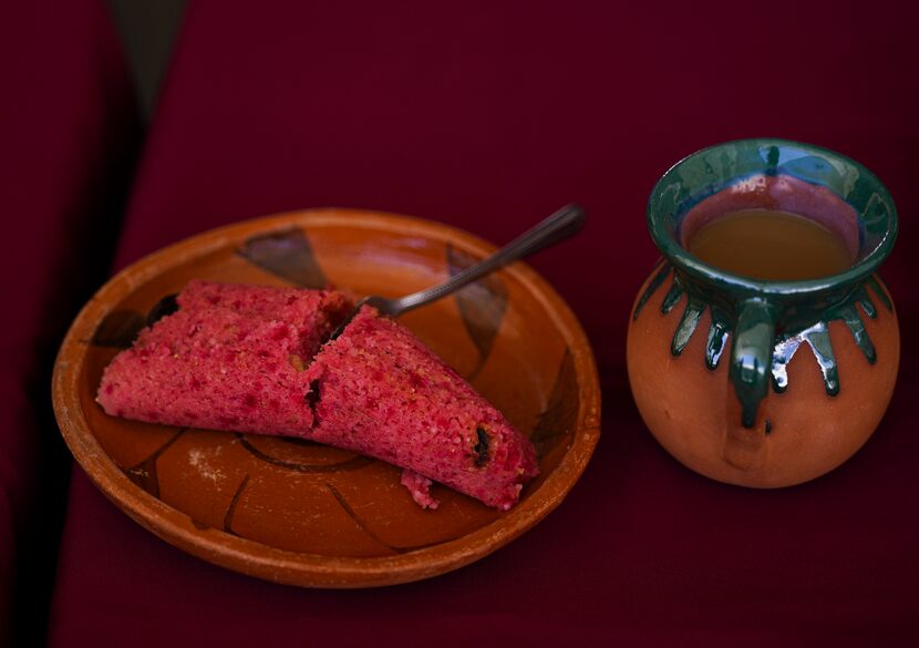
**Question:** For a 3 cm opening, is the pink tamal near (319, 388) narrow enough?
**Answer:** No.

**Question:** Looking at the clay mug near (763, 332), how wide is it?
**Answer:** 8.9 cm.

**Question:** longest dimension the glazed green rim of mug near (723, 181)
**Answer:** 8.1 cm.

**Question:** wondering how long the clay bowl near (315, 480) is
**Answer:** 19.6 cm.

**Question:** What length does the terracotta bowl rim near (282, 557) have?
**Answer:** 18.7 cm.

**Question:** Say how far the metal spoon near (483, 268) is from the pink tamal near (319, 388).
**Answer:** 10.7 cm.

**Question:** Actual length of the pink tamal near (319, 388), please.
**Answer:** 14.6 cm.

